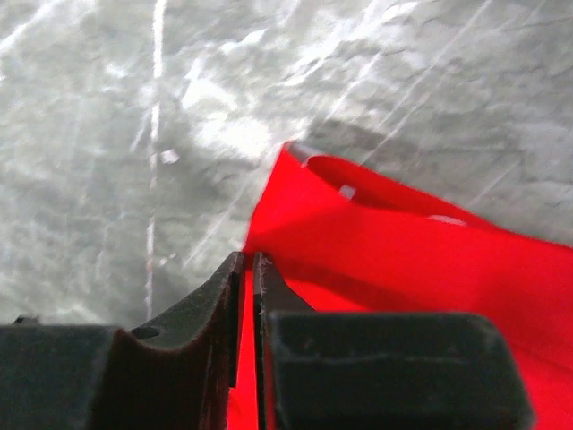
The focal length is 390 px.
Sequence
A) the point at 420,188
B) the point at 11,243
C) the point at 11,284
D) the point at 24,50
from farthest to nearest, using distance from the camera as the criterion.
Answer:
the point at 11,284 > the point at 11,243 > the point at 24,50 > the point at 420,188

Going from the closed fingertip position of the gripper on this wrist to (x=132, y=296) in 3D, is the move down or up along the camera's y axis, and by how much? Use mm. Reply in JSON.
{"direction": "down", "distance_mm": 31}

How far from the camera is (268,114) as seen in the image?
14.2 cm

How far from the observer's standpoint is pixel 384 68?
0.392 ft

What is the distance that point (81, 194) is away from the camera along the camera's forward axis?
0.21m

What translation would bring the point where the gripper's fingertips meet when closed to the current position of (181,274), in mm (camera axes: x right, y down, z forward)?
(-41, 13, 51)

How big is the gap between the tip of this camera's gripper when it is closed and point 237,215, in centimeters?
2.7

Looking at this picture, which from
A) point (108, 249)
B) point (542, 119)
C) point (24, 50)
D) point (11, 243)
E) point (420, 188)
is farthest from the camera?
point (11, 243)

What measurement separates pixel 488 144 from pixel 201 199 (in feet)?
0.37

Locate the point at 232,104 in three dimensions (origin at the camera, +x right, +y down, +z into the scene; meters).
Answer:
(-0.021, -0.042, 0.146)

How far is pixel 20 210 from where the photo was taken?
0.25 metres

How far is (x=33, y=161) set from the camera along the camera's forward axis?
0.22 m

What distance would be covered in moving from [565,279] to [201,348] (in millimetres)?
111

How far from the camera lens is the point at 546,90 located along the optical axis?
10.5 centimetres

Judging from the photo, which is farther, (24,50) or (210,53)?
(24,50)

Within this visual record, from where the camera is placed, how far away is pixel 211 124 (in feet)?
0.51

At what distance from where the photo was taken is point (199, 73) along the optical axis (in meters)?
0.15

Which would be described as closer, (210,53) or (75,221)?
(210,53)

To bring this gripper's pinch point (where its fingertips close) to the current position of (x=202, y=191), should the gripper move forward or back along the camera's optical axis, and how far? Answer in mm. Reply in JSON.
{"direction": "forward", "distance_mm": 22}

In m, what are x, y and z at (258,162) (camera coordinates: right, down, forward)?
(-0.011, -0.021, 0.152)

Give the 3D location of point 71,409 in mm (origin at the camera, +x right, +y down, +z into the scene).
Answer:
(-17, 15, 29)

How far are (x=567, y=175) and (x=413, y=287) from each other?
0.06 metres

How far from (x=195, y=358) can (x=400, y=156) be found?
0.10m

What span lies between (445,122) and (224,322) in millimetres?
86

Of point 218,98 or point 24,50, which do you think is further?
point 24,50

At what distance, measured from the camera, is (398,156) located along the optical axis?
0.13 metres

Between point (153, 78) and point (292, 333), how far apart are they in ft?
0.49
